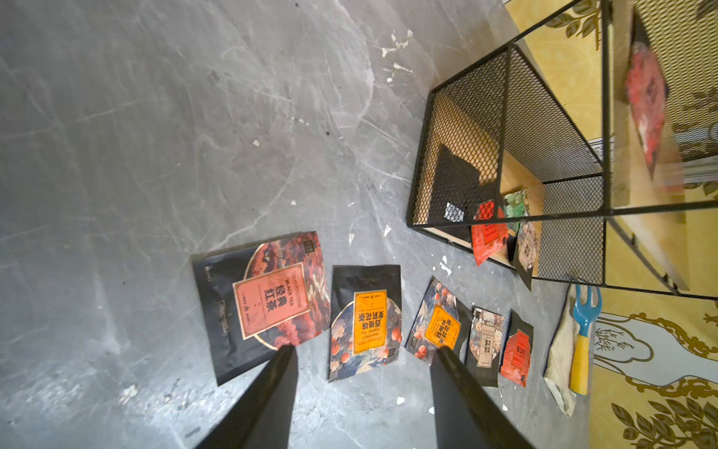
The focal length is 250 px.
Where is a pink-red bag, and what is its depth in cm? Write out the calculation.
Position in the image: (272, 299)
Opposite edges: (204, 320), (328, 293)
Size in pixels = √((328 - 204)² + (320 - 293)²) = 127 px
True size ≈ 9.1 cm
Distance = focal length × true size / size in pixels = 250 × 9.1 / 127 = 17.9 cm
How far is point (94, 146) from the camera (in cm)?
14.1
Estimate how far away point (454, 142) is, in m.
0.302
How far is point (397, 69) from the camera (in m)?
0.275
